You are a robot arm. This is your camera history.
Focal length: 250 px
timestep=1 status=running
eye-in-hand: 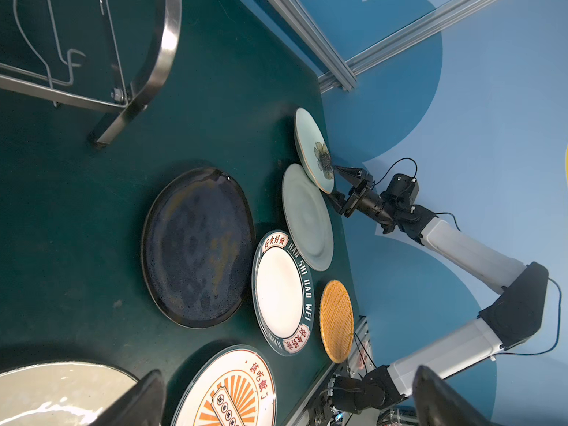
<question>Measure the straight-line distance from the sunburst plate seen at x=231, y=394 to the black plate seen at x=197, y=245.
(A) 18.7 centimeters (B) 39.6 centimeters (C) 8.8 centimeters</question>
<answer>A</answer>
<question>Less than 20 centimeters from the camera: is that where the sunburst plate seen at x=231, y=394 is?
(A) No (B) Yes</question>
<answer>A</answer>
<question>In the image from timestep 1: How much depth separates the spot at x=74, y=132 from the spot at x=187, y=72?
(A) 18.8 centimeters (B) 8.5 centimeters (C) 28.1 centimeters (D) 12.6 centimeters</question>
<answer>D</answer>
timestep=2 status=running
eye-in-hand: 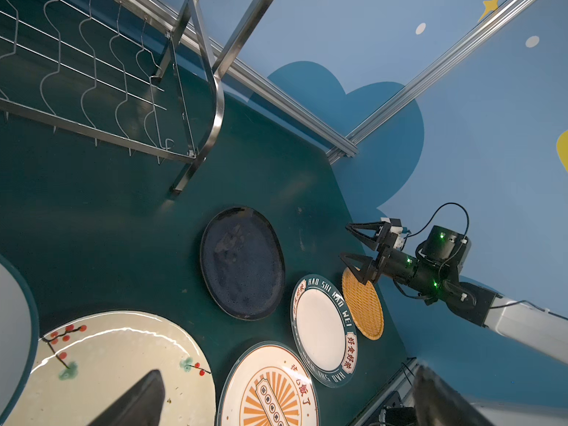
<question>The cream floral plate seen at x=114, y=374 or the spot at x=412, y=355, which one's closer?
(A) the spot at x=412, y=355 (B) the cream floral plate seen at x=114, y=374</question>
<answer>B</answer>
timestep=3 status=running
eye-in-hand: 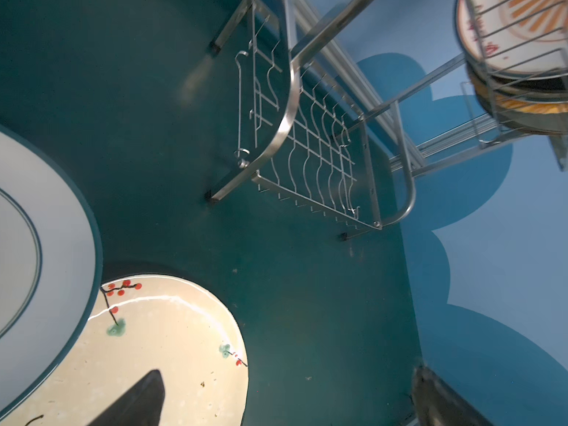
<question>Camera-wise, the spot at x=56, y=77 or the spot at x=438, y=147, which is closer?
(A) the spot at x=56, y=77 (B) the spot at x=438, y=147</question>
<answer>A</answer>
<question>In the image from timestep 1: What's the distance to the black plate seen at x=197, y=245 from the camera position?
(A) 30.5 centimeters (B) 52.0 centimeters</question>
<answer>A</answer>
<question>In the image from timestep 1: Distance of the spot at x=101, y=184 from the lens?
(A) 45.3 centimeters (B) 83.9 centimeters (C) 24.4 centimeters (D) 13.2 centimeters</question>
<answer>C</answer>
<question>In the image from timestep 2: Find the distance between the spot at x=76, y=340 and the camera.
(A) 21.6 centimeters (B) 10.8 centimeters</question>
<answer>A</answer>
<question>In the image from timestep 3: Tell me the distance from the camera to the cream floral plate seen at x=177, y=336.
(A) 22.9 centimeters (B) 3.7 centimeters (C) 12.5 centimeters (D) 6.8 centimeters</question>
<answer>A</answer>
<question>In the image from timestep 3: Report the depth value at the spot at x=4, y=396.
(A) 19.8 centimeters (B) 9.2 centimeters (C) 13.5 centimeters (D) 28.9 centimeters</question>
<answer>C</answer>
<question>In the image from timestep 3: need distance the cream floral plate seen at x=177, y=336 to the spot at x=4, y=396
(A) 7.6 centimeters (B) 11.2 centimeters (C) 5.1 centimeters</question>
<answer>B</answer>
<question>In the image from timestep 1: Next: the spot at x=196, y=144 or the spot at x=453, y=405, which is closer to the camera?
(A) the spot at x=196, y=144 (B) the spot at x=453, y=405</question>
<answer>B</answer>
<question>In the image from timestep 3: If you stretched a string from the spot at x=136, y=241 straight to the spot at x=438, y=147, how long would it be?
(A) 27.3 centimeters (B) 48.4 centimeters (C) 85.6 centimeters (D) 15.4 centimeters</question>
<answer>C</answer>
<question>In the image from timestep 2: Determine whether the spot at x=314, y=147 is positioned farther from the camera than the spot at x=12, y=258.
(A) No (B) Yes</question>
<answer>B</answer>
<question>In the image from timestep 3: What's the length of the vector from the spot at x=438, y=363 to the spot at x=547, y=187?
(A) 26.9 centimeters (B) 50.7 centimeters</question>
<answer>B</answer>
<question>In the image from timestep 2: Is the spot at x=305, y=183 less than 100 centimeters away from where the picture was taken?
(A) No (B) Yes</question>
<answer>B</answer>
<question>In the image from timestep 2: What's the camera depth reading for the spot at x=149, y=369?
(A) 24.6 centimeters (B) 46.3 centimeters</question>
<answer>A</answer>
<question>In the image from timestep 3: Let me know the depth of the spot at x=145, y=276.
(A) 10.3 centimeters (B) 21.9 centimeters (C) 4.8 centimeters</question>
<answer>B</answer>
